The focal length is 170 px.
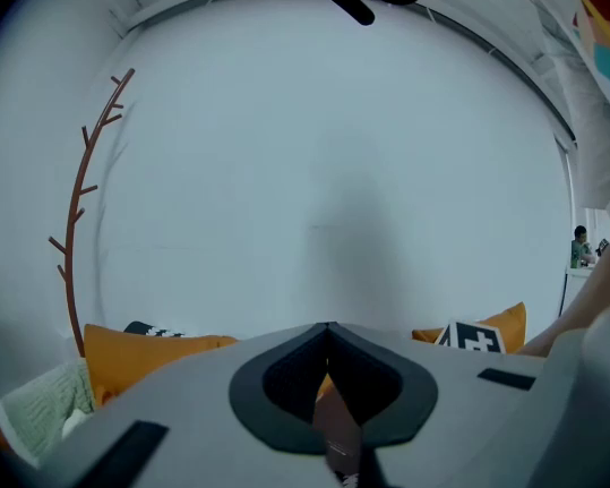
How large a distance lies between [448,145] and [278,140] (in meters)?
0.649

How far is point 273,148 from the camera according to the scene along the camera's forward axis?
0.501 metres

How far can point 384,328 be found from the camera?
0.498 m

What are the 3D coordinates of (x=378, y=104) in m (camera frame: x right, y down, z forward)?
(0.258, -0.518, 0.485)

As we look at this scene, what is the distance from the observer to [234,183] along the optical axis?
0.506 metres

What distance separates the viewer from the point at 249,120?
0.501 metres

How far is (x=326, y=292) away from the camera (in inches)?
19.89

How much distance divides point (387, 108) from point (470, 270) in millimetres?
696

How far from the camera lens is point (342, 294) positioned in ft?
1.651

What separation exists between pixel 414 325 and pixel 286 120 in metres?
0.827

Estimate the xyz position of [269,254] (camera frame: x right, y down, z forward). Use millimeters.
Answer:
(-104, 30, 507)

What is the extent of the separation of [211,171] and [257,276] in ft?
1.220

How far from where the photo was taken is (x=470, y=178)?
0.470 metres

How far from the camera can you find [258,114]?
500mm

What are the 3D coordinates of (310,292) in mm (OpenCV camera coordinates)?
(16, 147, 506)

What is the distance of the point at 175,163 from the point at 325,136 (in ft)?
1.735

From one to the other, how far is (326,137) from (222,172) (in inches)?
13.92

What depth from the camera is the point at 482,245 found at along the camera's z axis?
1.538 ft
